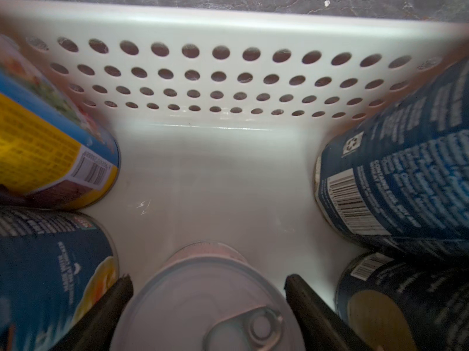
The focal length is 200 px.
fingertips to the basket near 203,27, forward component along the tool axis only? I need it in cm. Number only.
4
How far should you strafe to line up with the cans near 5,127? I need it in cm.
7 left
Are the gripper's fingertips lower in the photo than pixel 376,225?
yes
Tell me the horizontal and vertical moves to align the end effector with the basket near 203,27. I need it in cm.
0 left; 10 up
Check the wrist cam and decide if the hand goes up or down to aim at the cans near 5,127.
up
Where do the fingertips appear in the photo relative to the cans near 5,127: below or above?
below
